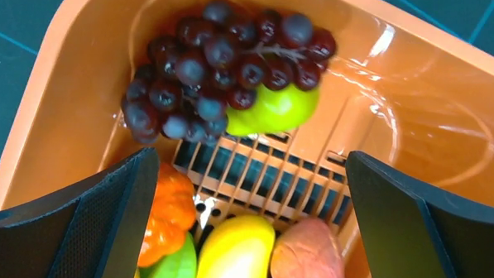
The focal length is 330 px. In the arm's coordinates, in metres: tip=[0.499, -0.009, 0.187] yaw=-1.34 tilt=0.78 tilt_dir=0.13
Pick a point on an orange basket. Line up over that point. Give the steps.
Orange basket: pixel (416, 99)
Going straight down, the gripper lands at: (239, 128)
Error right in the image: about 0.144 m
Error up in the image: about 0.023 m
Image right, in the arm's axes = (cos(yaw), sin(yaw)) = (cos(-1.34), sin(-1.34)) = (0.229, -0.973)
Image up, in the arm's axes = (-sin(yaw), cos(yaw)) = (0.973, 0.229)
Move = error right * image right + error up * image up = 0.144 * (0.229, -0.973) + 0.023 * (0.973, 0.229) = (0.055, -0.135) m
Target = tip + move = (0.499, -0.009) + (0.055, -0.135) = (0.554, -0.144) m
Length of the move = sqrt(0.055^2 + (-0.135)^2) = 0.146 m
Lined up already (within 0.02 m)? 0.146 >= 0.02, so no
